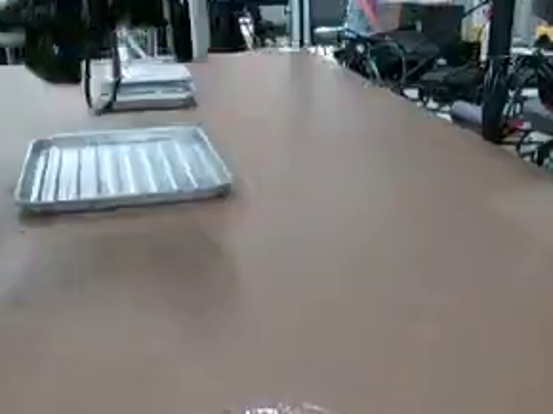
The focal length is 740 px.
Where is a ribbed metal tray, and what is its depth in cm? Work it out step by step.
Position in the image: (128, 166)
Edges: (20, 176), (219, 160)
Apparent size = √((219 − 20)² + (176 − 160)²) = 200 px
Physical size ≈ 20.1 cm
Depth = focal length × physical size / apparent size = 740 × 20.1 / 200 = 74.4 cm
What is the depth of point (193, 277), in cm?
52.7
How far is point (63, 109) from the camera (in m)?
1.103
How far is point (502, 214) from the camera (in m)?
0.639
